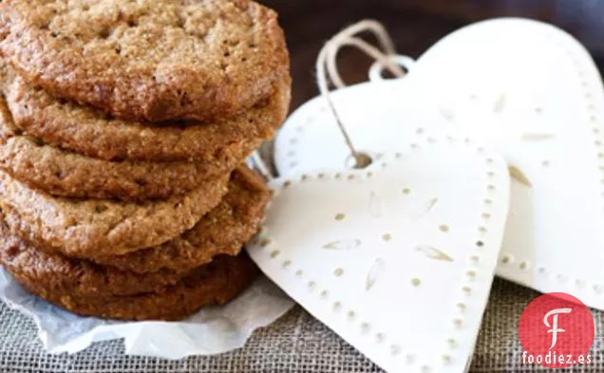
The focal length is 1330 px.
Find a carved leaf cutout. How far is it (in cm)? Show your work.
Location: (343, 244)
Opposite edges: (323, 246), (360, 242)
Size in pixels = √((360 - 323)² + (246 - 242)²) = 37 px
Actual size ≈ 1.0 cm
Distance = focal length · actual size / size in pixels = 1330 · 1.0 / 37 = 35.9 cm
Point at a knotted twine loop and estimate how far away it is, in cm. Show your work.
Location: (335, 79)
Opposite edges: (271, 179), (379, 22)
Size in pixels = √((379 - 271)² + (179 - 22)²) = 191 px
Actual size ≈ 6.2 cm
Distance = focal length · actual size / size in pixels = 1330 · 6.2 / 191 = 43.2 cm
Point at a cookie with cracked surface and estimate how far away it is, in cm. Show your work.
Location: (162, 302)
Opposite edges: (31, 292), (254, 279)
Size in pixels = √((254 - 31)² + (292 - 279)²) = 223 px
Actual size ≈ 6.0 cm
Distance = focal length · actual size / size in pixels = 1330 · 6.0 / 223 = 35.8 cm
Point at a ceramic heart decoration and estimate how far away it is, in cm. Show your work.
Location: (394, 249)
Opposite edges: (259, 266), (502, 233)
Size in pixels = √((502 - 259)² + (266 - 233)²) = 245 px
Actual size ≈ 6.6 cm
Distance = focal length · actual size / size in pixels = 1330 · 6.6 / 245 = 35.8 cm
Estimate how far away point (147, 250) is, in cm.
34.3
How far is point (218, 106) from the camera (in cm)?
33.6
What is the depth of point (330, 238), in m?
0.362
